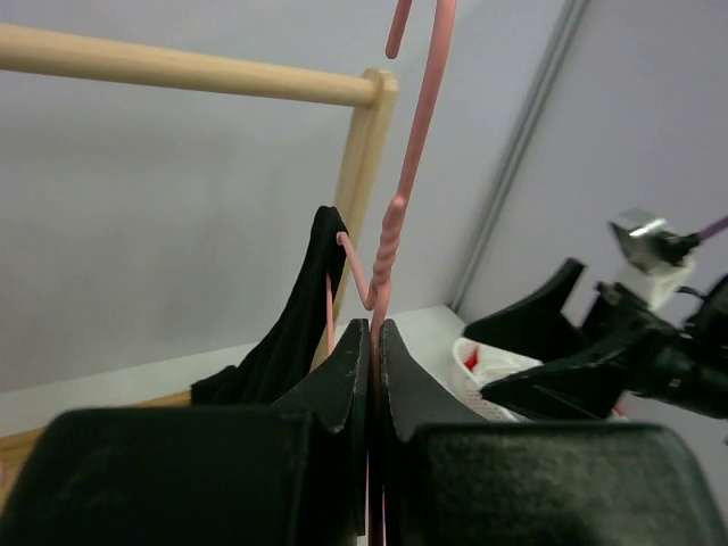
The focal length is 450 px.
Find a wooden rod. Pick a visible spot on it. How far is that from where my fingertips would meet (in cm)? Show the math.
Where the fingertips would meet: at (372, 331), depth ≈ 14.9 cm
Wooden rod: at (29, 50), depth ≈ 28.4 cm
Ahead = object depth - fingertip depth = 28.4 - 14.9 = 13.5 cm
Right of the fingertips ≈ -22.1 cm
Down from the fingertips ≈ -16.3 cm
Distance = √(ahead² + right² + down²) = √(13.5² + (-22.1)² + (-16.3)²) = 30.6 cm
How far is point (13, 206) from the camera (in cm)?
55.4
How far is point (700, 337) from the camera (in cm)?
33.5
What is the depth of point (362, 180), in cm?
48.0
